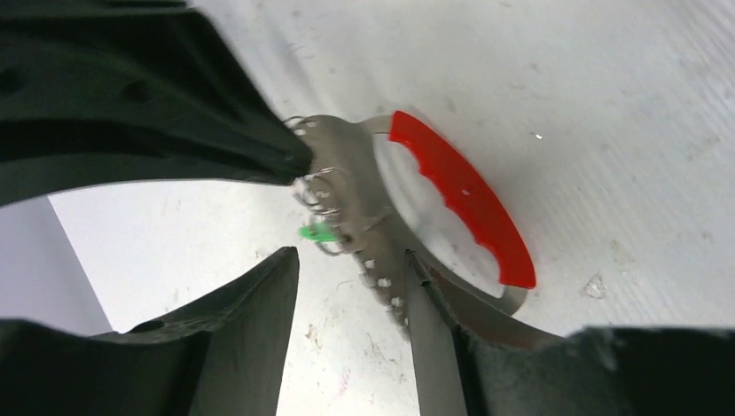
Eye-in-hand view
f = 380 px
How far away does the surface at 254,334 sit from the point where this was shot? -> 3.6 inches
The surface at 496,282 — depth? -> 8.7 inches
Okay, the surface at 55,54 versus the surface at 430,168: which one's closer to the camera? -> the surface at 55,54
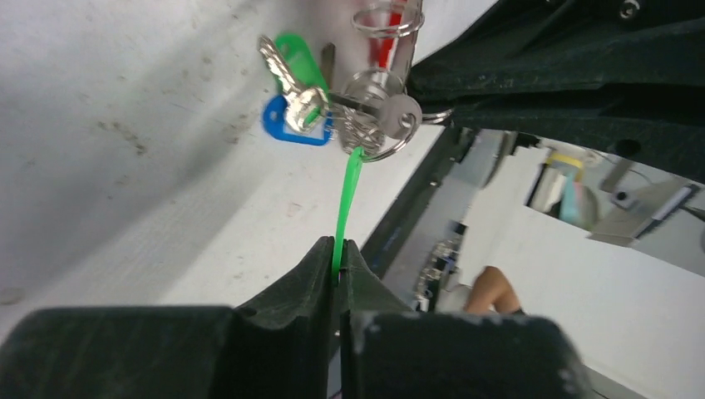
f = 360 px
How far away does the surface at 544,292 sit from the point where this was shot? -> 99.5 inches
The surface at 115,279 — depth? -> 5.6 inches
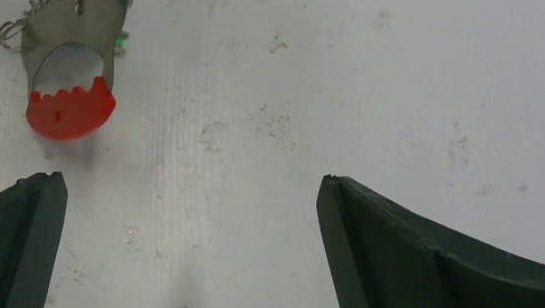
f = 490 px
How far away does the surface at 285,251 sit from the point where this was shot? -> 13.0 inches
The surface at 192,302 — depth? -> 11.9 inches
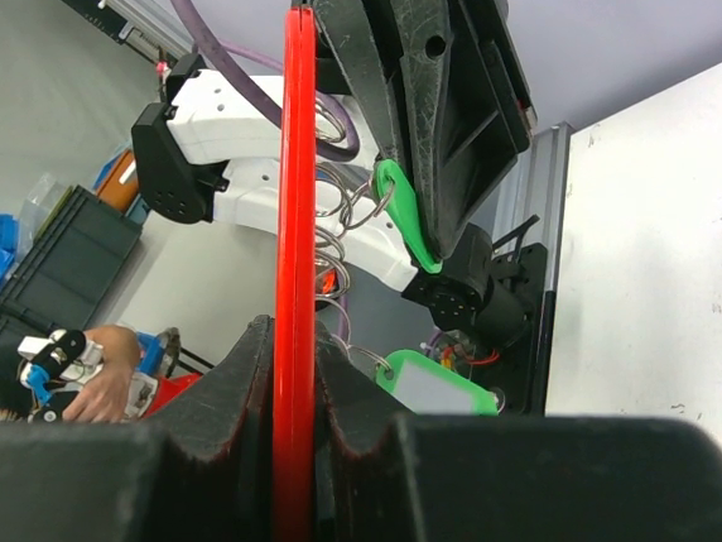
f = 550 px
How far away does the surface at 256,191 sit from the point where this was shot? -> 18.6 inches
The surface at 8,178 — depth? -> 93.7 inches
